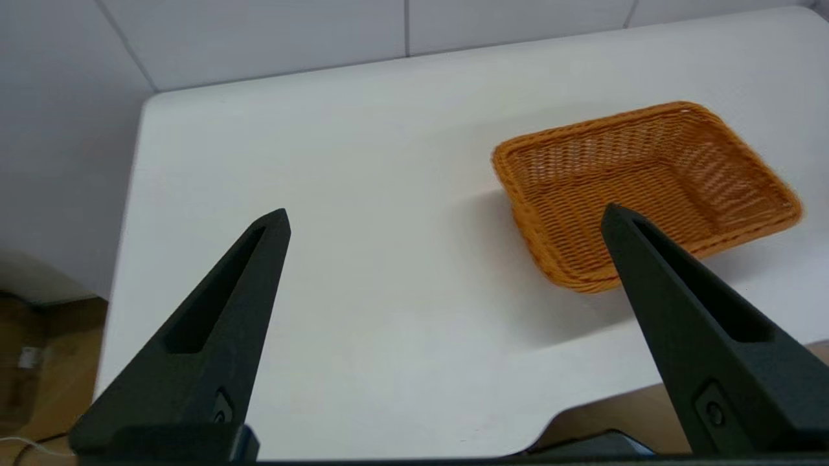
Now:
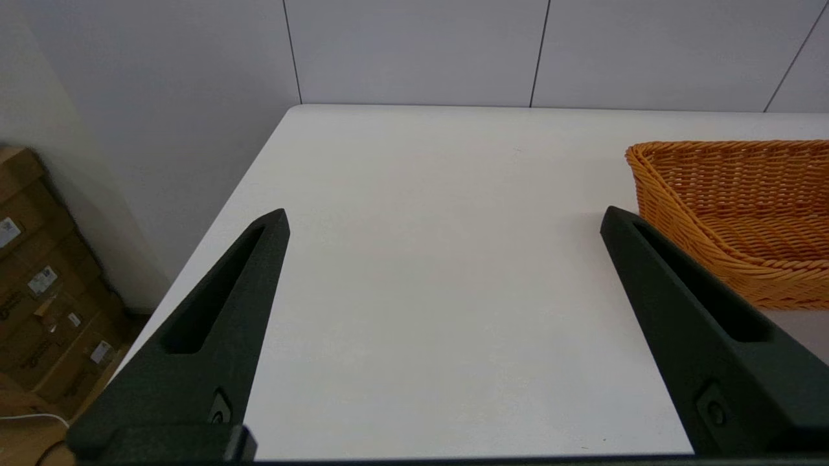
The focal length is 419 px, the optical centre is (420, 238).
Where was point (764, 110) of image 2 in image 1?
[625, 25]
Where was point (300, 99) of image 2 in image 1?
[153, 87]
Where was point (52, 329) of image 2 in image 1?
out of view
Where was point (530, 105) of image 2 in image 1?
[406, 53]
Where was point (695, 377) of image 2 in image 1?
on the gripper
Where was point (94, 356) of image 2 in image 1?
[23, 363]
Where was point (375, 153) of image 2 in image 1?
[256, 158]
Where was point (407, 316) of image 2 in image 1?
[323, 353]
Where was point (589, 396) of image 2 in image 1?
[473, 391]
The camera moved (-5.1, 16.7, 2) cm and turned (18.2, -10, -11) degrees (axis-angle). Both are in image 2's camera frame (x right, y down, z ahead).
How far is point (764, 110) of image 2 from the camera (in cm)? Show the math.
Match in image 1: (625, 25)
Lens distortion: small
With the camera's turn undone = (625, 25) rotated by (-18.2, 10, 11) degrees = (727, 208)
Shift in y = 208 − 110 = 98 px
Pixels from centre = 208 − 238 = -30 px
Depth = (focal length × move down − pixels from centre × move ahead) ÷ shift = (419 × 16.7 − (-30) × 2) ÷ 98 = (6997.3 − (-60)) ÷ 98 = 7057.3 ÷ 98 = 72.0 cm
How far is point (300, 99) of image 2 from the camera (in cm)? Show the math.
Match in image 1: (153, 87)
Lens distortion: small
With the camera's turn undone = (153, 87) rotated by (-18.2, 10, 11) degrees = (277, 198)
Shift in y = 198 − 99 = 99 px
Pixels from centre = 198 − 238 = -40 px
Depth = (focal length × move down − pixels from centre × move ahead) ÷ shift = (419 × 16.7 − (-40) × 2) ÷ 99 = (6997.3 − (-80)) ÷ 99 = 7077.3 ÷ 99 = 71.5 cm
